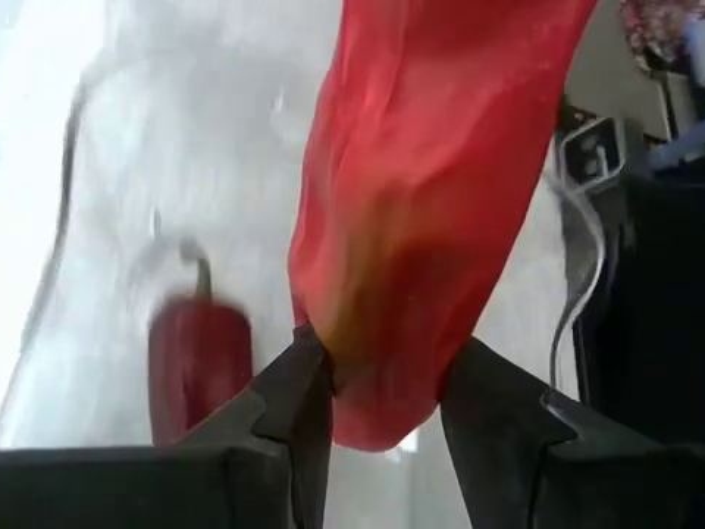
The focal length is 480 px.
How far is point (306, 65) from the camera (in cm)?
28.3
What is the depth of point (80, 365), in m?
0.197
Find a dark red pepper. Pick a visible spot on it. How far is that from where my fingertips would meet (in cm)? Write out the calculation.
Where the fingertips would meet: at (386, 352), depth: about 11.0 cm
Dark red pepper: at (199, 331), depth: about 18.9 cm
Ahead = object depth - fingertip depth = 18.9 - 11.0 = 7.9 cm
Right of the fingertips: about -6.7 cm
Down from the fingertips: about 0.6 cm
Total distance = sqrt(ahead^2 + right^2 + down^2) = sqrt(7.9^2 + (-6.7)^2 + 0.6^2) = 10.4 cm
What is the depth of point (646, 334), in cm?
30.2
